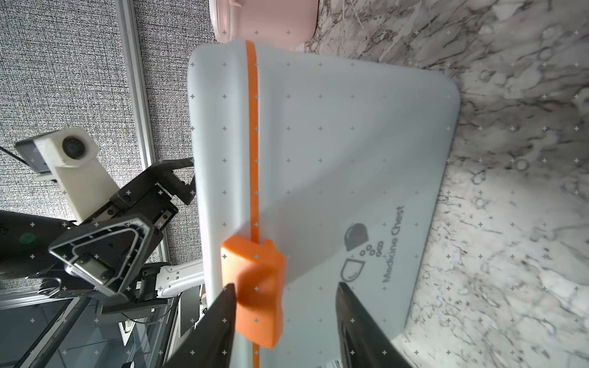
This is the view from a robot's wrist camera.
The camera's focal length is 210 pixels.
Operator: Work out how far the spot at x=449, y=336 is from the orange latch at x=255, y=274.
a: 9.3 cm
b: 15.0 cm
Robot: b
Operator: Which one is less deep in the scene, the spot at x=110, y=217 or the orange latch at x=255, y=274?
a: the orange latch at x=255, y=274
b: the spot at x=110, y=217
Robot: a
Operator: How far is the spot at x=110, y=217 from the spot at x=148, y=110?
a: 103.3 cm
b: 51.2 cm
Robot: b
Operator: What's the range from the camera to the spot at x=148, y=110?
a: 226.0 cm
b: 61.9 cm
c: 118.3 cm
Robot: b
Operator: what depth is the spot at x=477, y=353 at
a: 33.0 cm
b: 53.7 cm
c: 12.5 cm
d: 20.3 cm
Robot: c
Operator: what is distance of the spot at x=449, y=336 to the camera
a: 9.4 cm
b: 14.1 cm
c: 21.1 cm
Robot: b
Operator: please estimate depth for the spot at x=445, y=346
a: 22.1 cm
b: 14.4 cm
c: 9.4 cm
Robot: b
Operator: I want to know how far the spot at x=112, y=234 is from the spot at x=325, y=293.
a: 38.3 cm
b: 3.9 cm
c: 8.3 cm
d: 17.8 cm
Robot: d
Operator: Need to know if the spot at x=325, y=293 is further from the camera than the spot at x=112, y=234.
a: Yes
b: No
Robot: b
